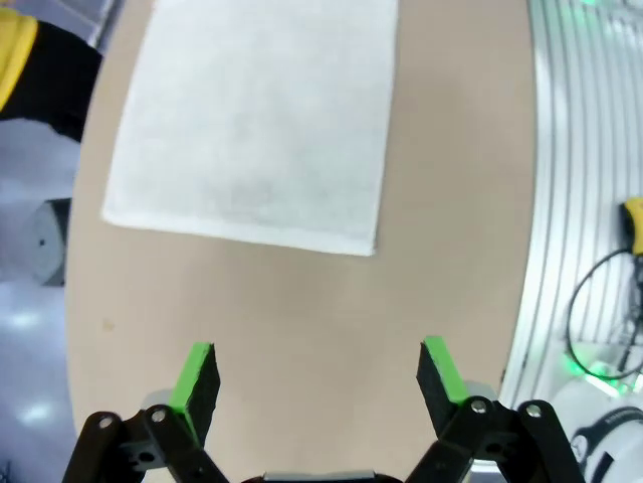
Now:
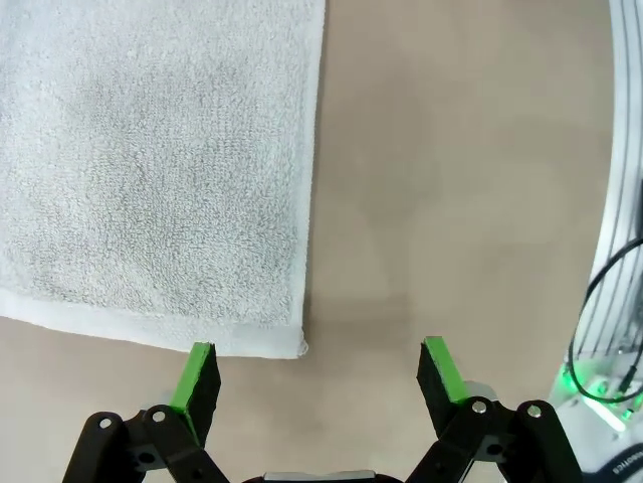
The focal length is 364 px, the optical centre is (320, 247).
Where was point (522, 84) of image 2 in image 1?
[473, 135]
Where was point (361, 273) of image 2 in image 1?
[400, 216]
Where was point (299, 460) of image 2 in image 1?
[365, 327]
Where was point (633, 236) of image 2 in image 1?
[615, 247]
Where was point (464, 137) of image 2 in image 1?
[444, 160]
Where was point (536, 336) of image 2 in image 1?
[495, 261]
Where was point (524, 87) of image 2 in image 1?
[474, 137]
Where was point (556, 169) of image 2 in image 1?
[493, 173]
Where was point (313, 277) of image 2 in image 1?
[380, 217]
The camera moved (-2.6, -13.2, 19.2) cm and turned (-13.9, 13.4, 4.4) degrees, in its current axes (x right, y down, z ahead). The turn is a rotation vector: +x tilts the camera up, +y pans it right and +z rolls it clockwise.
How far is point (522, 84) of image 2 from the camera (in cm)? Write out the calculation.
Same point in image 1: (473, 135)
Lens distortion: too large to triangulate
Estimated depth ≈ 13.7 cm
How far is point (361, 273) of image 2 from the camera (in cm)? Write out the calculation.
Same point in image 1: (400, 216)
Lens distortion: small
Corrected for the turn = (400, 216) rotated by (13.9, -13.4, -4.4) degrees = (309, 122)
Disparity in y = 122 − 273 = -151 px
Pixels from centre = 122 − 247 = -125 px
Depth = (focal length × move down − pixels from centre × move ahead) / disparity = (364 × (-13.2) − (-125) × 19.2) / (-151) = (-4804.8 − (-2400)) / (-151) = -2404.8 / (-151) = 15.9 cm
